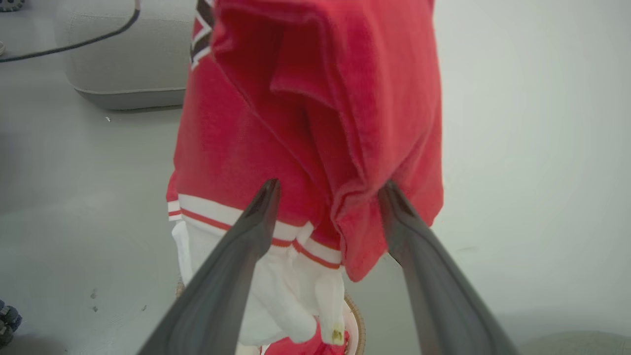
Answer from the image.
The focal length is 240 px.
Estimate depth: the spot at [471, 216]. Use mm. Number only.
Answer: 520
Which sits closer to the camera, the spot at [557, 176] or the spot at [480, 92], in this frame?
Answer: spot at [557, 176]
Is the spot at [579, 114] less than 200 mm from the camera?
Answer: no
